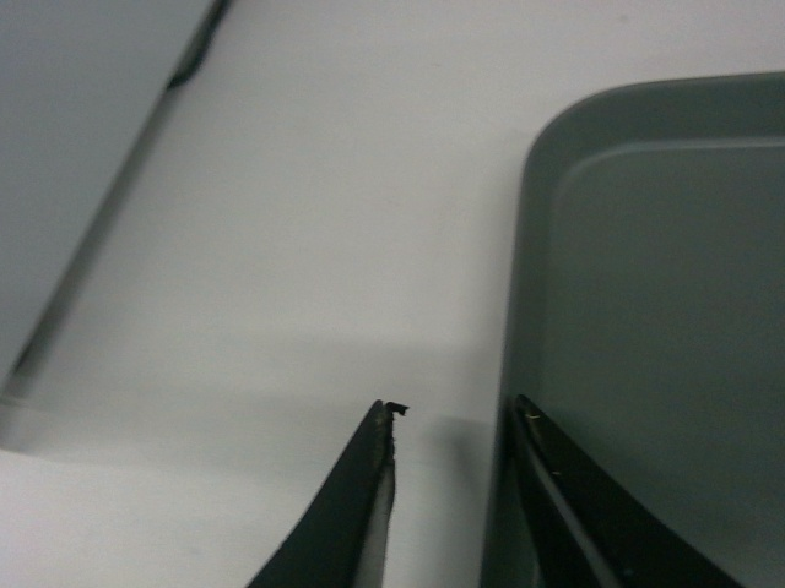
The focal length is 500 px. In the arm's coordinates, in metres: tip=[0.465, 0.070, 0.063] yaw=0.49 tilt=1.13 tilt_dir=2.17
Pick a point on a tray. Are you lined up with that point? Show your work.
Tray: at (662, 308)
Spot straight below the gripper: (459, 444)
Gap right in the picture ≈ 0.052 m
Gap up in the picture ≈ 0.025 m
Picture right, in the arm's axes = (cos(yaw), sin(yaw)) = (cos(0.49), sin(0.49)) = (0.882, 0.471)
Picture up, in the arm's axes = (-sin(yaw), cos(yaw)) = (-0.471, 0.882)
Move = gap right * picture right + gap up * picture up = 0.052 * (0.882, 0.471) + 0.025 * (-0.471, 0.882) = (0.034, 0.047) m
New position = tip + move = (0.465, 0.070) + (0.034, 0.047) = (0.499, 0.117) m
Distance to move = sqrt(0.034^2 + 0.047^2) = 0.058 m
Lined up (within 0.02 m)? 0.058 >= 0.02, so no
